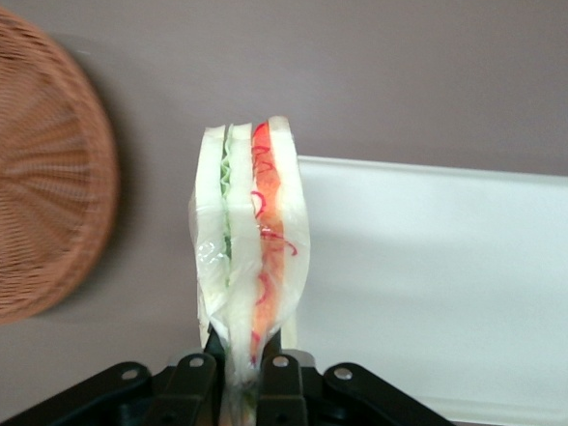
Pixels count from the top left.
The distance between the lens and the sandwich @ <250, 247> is 0.14 m.
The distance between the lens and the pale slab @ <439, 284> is 0.39 m.
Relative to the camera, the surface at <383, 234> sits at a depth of 0.38 m.
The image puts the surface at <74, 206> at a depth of 0.37 m.
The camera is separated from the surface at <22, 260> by 0.38 m.
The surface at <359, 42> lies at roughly 0.36 m from the camera.
